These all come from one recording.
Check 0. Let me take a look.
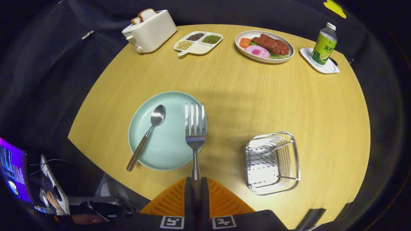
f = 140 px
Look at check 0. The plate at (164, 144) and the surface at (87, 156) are 13.8 inches apart.
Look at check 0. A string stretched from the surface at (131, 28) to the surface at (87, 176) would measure 55.4 inches.
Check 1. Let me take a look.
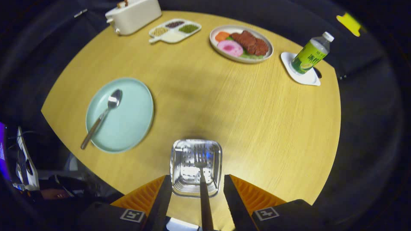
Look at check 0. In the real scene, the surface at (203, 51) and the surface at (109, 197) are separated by 63.2 inches, point to point.
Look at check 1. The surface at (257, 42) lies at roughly 14.3 inches from the camera.
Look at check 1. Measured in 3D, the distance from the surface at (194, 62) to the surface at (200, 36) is 5.8 inches.
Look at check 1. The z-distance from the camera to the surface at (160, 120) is 12.7 inches.
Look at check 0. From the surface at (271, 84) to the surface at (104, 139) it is 21.3 inches.
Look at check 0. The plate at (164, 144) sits 12.7 inches from the camera.
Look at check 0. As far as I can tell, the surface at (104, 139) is 14.8 inches from the camera.
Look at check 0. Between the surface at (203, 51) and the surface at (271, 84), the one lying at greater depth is the surface at (203, 51).
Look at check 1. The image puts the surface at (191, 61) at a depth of 14.7 inches.
